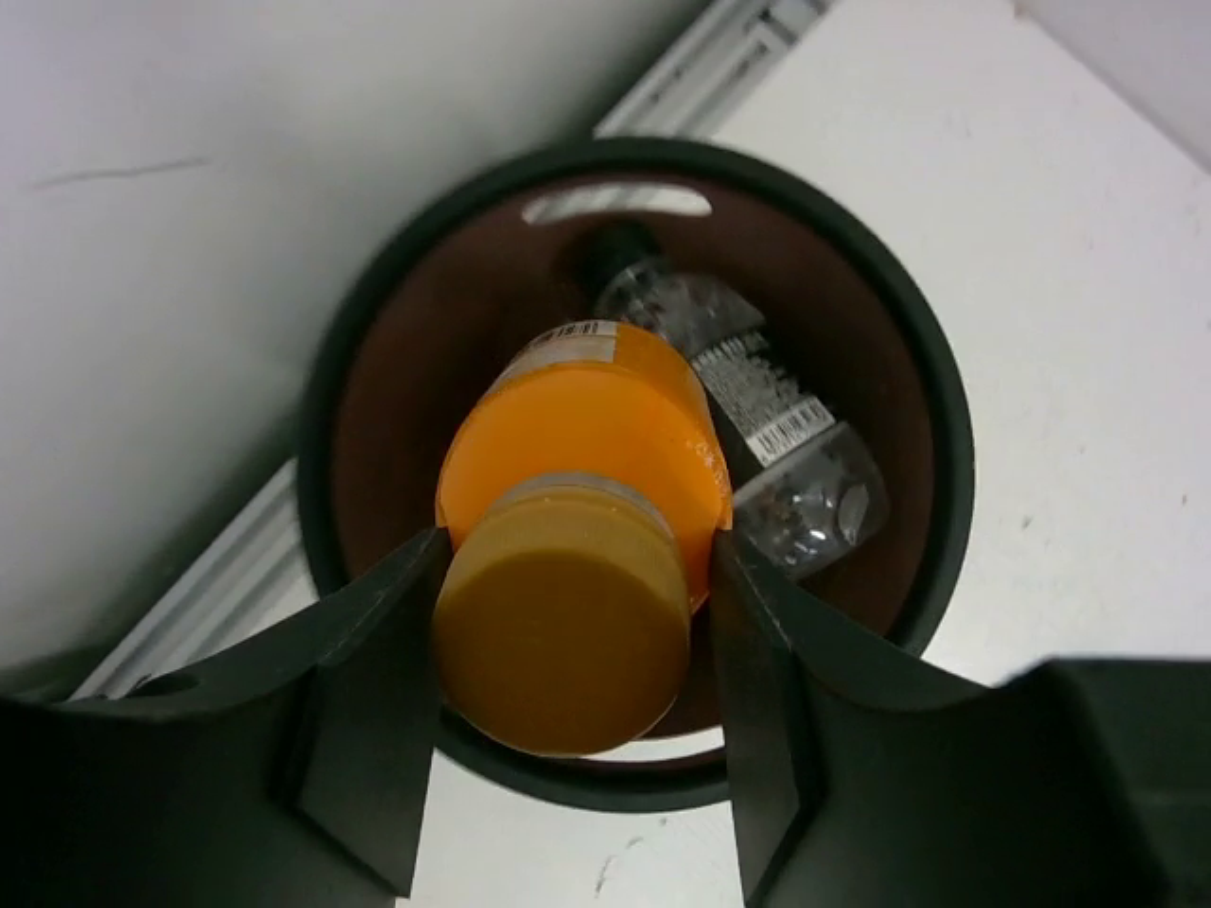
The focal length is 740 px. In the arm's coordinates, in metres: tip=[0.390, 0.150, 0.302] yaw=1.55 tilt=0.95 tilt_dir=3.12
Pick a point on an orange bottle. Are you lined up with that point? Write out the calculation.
Orange bottle: at (589, 428)
Spot straight below the gripper: (581, 545)
Gap right in the picture ≈ 0.002 m
Gap up in the picture ≈ 0.022 m
Picture right, in the arm's axes = (cos(yaw), sin(yaw)) = (cos(1.55), sin(1.55)) = (0.021, 1.000)
Picture up, in the arm's axes = (-sin(yaw), cos(yaw)) = (-1.000, 0.021)
Move = gap right × picture right + gap up × picture up = 0.002 × (0.021, 1.000) + 0.022 × (-1.000, 0.021) = (-0.022, 0.002) m
Target = tip + move = (0.390, 0.150) + (-0.022, 0.002) = (0.368, 0.152) m
Length of the move = √((-0.022)² + 0.002²) = 0.022 m
Lined up (within 0.02 m)? 0.022 ≥ 0.02, so no
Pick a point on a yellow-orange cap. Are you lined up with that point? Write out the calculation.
Yellow-orange cap: at (561, 640)
Spot straight below the gripper: (581, 545)
Gap right in the picture ≈ -0.002 m
Gap up in the picture ≈ -0.012 m
Picture right, in the arm's axes = (cos(yaw), sin(yaw)) = (cos(1.55), sin(1.55)) = (0.021, 1.000)
Picture up, in the arm's axes = (-sin(yaw), cos(yaw)) = (-1.000, 0.021)
Move = gap right × picture right + gap up × picture up = -0.002 × (0.021, 1.000) + (-0.012) × (-1.000, 0.021) = (0.012, -0.002) m
Target = tip + move = (0.390, 0.150) + (0.012, -0.002) = (0.402, 0.148) m
Length of the move = √(0.012² + (-0.002)²) = 0.012 m
Lined up (within 0.02 m)? 0.012 < 0.02, so yes
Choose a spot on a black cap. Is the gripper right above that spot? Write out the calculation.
Black cap: at (615, 252)
Spot straight below the gripper: (581, 545)
Gap right in the picture ≈ 0.007 m
Gap up in the picture ≈ 0.101 m
Picture right, in the arm's axes = (cos(yaw), sin(yaw)) = (cos(1.55), sin(1.55)) = (0.021, 1.000)
Picture up, in the arm's axes = (-sin(yaw), cos(yaw)) = (-1.000, 0.021)
Move = gap right × picture right + gap up × picture up = 0.007 × (0.021, 1.000) + 0.101 × (-1.000, 0.021) = (-0.101, 0.009) m
Target = tip + move = (0.390, 0.150) + (-0.101, 0.009) = (0.289, 0.159) m
Length of the move = √((-0.101)² + 0.009²) = 0.101 m
Lined up (within 0.02 m)? 0.101 ≥ 0.02, so no
